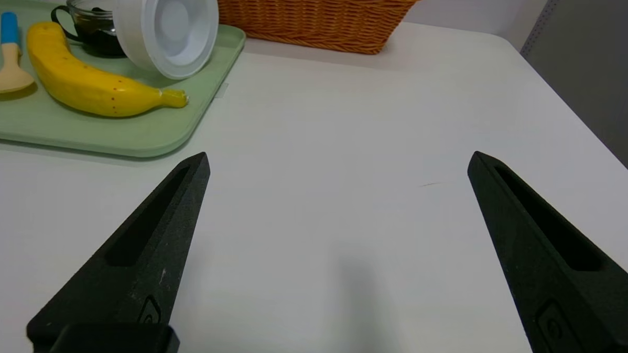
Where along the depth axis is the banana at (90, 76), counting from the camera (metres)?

That's 0.27 m.

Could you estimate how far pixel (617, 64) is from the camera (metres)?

Approximately 0.61 m.

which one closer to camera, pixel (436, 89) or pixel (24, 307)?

Going with pixel (24, 307).

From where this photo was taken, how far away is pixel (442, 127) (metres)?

The camera is 0.34 m from pixel (442, 127).

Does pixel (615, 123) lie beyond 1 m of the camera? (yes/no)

No.

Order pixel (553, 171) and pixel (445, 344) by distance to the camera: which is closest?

Pixel (445, 344).

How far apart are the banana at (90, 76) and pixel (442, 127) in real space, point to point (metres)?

Approximately 0.32 m.

